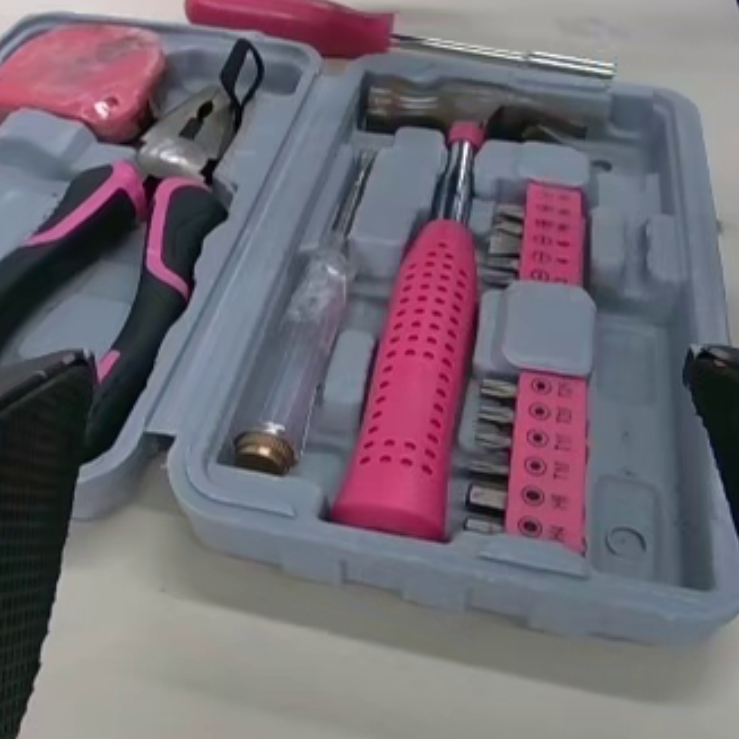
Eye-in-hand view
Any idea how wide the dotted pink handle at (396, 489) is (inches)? 0.8 inches
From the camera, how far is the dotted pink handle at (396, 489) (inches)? 7.2 inches
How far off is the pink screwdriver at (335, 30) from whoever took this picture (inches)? 13.7 inches
